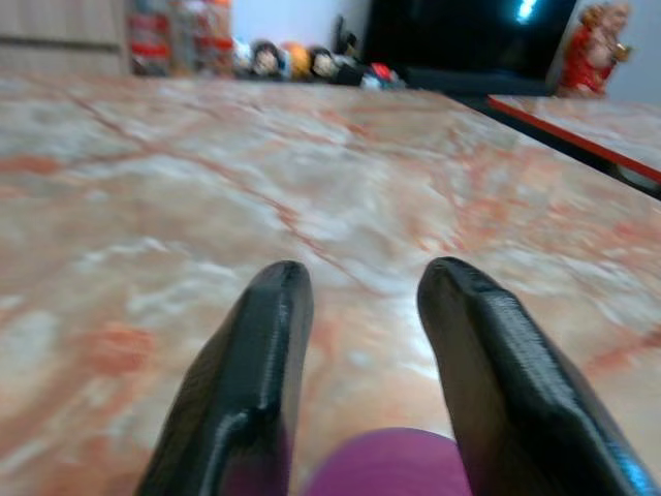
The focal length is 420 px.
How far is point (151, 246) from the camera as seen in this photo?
329 millimetres

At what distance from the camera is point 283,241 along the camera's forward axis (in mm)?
362

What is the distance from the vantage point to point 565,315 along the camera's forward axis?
0.33m

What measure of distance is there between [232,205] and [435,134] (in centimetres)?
41.7

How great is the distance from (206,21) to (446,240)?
1159 millimetres

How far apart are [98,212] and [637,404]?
0.43 meters

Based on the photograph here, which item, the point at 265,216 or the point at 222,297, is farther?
the point at 265,216

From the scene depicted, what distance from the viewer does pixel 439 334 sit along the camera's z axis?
0.09 m

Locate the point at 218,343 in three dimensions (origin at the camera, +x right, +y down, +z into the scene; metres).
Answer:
(-0.019, 0.016, 0.067)

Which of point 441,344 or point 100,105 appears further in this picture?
point 100,105

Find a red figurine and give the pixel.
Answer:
(594, 47)

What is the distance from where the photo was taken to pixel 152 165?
44.5 centimetres

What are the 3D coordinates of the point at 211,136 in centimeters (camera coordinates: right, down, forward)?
(-16.0, -14.2, 53.6)

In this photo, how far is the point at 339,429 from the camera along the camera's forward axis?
221 mm

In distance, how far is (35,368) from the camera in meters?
0.22

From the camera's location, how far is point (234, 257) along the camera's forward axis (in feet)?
1.09

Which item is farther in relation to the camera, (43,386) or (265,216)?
(265,216)

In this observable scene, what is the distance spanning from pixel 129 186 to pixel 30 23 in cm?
72.8
